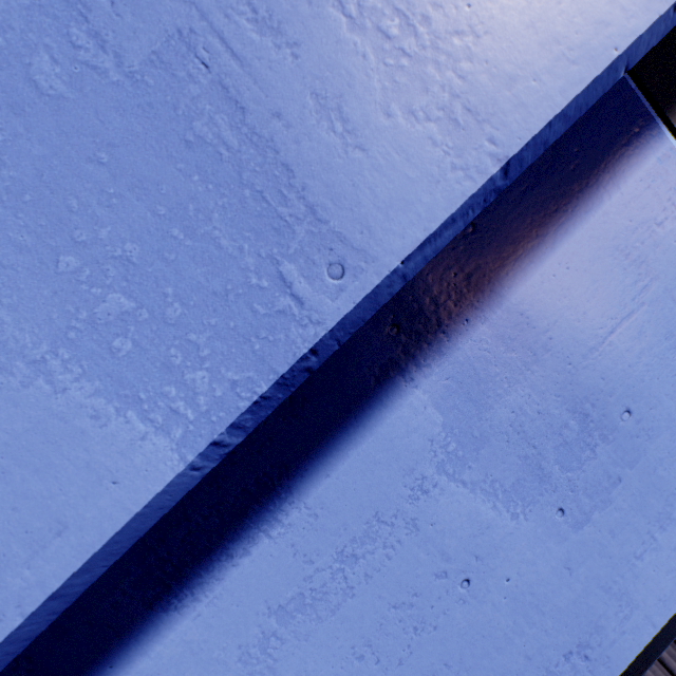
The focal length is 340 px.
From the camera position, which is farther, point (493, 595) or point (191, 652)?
point (493, 595)

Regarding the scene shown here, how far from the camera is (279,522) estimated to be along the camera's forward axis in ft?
4.09

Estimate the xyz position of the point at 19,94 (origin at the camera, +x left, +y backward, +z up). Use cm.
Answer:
(61, -65, 47)

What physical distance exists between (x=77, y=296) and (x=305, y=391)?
0.75m

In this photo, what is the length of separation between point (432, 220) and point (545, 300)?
0.86 meters

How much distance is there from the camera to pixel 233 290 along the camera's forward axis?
0.71 m

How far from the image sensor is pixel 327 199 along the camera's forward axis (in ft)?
2.40

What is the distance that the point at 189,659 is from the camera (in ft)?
4.02

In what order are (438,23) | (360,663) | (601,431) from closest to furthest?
1. (438,23)
2. (360,663)
3. (601,431)

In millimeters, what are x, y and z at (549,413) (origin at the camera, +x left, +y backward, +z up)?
(-858, -1369, -306)

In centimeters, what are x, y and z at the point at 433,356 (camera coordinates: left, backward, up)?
(-37, -130, -7)

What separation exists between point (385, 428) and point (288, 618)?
2.60ft

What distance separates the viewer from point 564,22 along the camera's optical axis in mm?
784

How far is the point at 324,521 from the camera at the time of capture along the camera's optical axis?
4.16 ft

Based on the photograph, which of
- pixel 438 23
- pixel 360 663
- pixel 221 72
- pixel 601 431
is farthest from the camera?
pixel 601 431

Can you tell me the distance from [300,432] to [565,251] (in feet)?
4.13

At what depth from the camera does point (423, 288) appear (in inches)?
50.5

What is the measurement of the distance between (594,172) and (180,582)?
222cm

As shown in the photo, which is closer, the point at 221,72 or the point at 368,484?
the point at 221,72

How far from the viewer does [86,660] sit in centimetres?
118

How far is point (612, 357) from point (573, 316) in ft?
0.82

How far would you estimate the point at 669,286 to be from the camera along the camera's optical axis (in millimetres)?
1416

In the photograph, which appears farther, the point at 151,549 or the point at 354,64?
the point at 151,549
